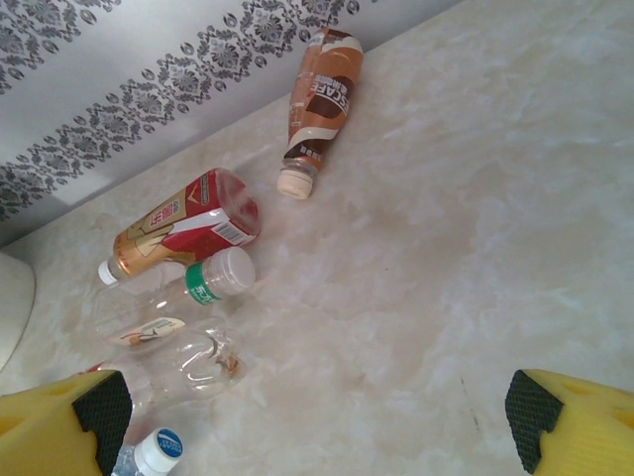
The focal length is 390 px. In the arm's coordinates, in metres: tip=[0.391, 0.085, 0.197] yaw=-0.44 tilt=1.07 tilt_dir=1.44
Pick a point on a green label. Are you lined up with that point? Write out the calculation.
Green label: at (201, 293)
Spot straight below the gripper: (467, 437)
Gap right in the image ≈ -0.191 m
Gap up in the image ≈ 0.117 m
Image right, in the arm's axes = (cos(yaw), sin(yaw)) = (cos(-0.44), sin(-0.44)) = (0.905, -0.426)
Image up, in the arm's axes = (-sin(yaw), cos(yaw)) = (0.426, 0.905)
Move = gap right * image right + gap up * image up = -0.191 * (0.905, -0.426) + 0.117 * (0.426, 0.905) = (-0.123, 0.187) m
New position = tip + move = (0.391, 0.085) + (-0.123, 0.187) = (0.268, 0.272) m
Length of the move = sqrt((-0.123)^2 + 0.187^2) = 0.224 m
Lined up (within 0.02 m)? 0.224 >= 0.02, so no
